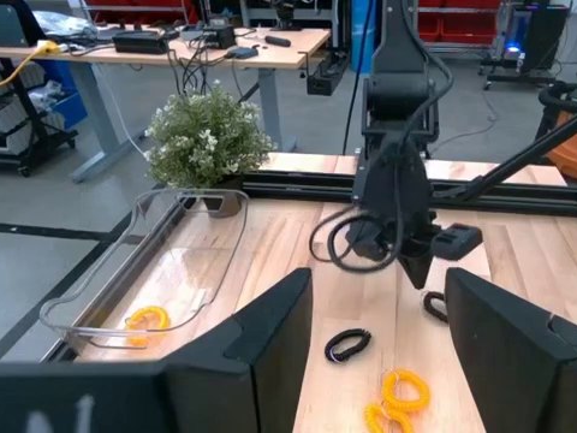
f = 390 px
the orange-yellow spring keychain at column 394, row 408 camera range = 41.4cm
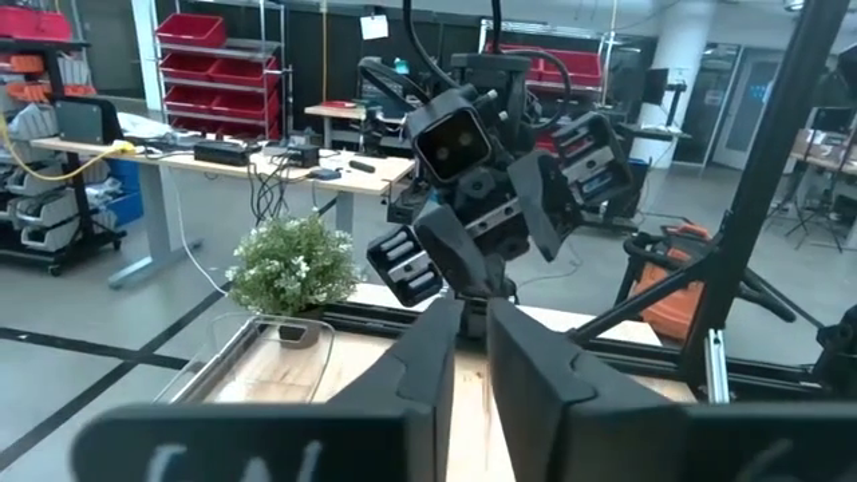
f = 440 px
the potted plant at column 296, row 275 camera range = 61.8cm
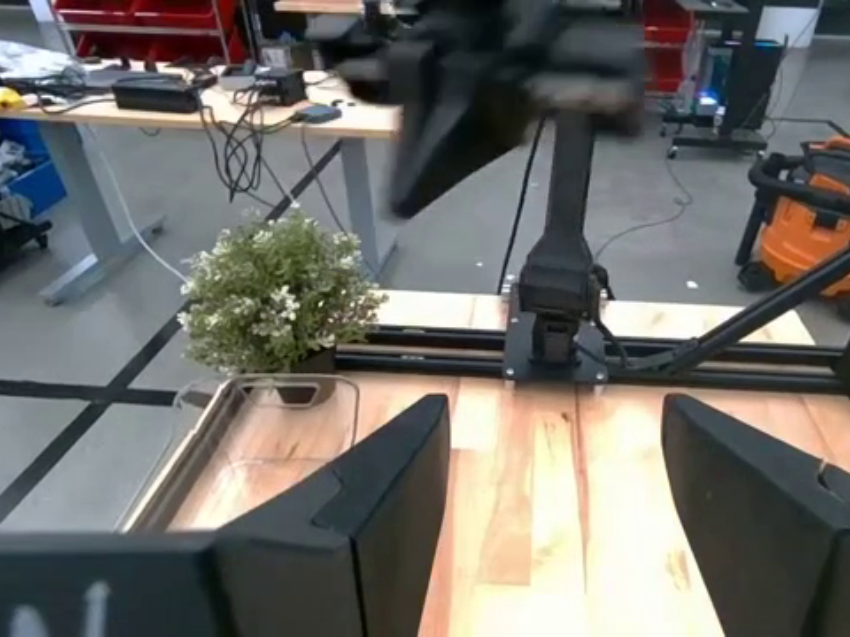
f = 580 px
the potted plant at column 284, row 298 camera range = 53.8cm
